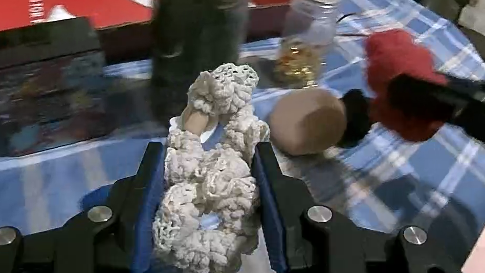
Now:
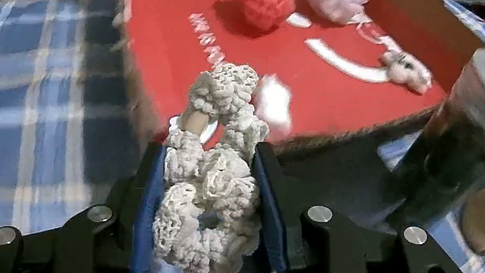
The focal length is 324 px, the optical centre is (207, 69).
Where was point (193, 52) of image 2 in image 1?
[20, 10]
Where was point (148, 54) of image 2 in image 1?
out of view
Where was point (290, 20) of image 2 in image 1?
out of view
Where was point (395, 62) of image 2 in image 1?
out of view
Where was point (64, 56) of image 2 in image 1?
out of view
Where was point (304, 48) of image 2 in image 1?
out of view
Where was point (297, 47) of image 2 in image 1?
out of view
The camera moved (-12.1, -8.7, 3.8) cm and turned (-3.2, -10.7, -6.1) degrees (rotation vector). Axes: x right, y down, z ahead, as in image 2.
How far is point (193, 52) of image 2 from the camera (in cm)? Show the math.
Match in image 1: (20, 10)
Lens distortion: too large to triangulate
Depth by eye: about 29.8 cm
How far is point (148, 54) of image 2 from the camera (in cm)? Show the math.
Match in image 1: out of view, so can't triangulate
Depth by eye: about 25.0 cm
